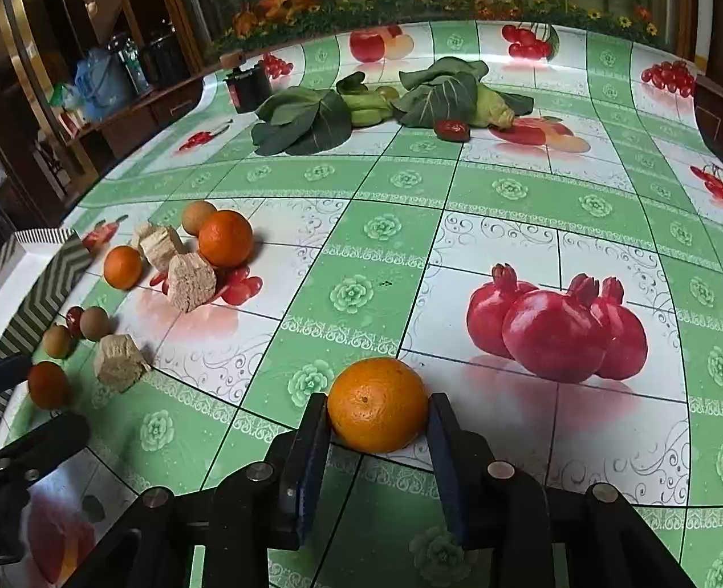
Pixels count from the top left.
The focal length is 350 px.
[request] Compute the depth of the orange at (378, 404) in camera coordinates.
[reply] 0.101 m
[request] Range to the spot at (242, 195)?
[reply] 0.253 m
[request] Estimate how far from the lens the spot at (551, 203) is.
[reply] 0.189 m
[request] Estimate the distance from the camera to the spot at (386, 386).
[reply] 0.103 m
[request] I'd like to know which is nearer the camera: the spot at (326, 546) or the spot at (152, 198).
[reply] the spot at (326, 546)
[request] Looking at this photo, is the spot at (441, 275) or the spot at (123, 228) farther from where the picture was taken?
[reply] the spot at (123, 228)
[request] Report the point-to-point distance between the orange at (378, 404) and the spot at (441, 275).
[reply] 0.085 m
